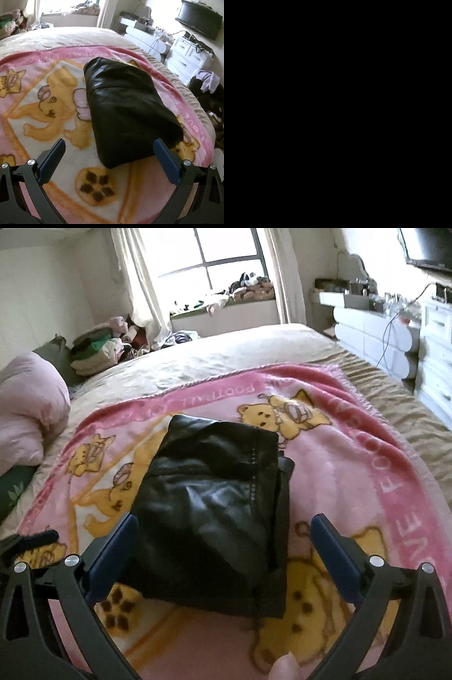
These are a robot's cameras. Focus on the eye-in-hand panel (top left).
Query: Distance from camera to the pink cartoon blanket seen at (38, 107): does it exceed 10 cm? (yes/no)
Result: Yes.
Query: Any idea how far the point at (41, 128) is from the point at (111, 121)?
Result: The point at (41, 128) and the point at (111, 121) sit about 18.0 cm from each other.
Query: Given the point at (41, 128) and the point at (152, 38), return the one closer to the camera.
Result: Of the point at (152, 38) and the point at (41, 128), the one nearer the lens is the point at (41, 128).
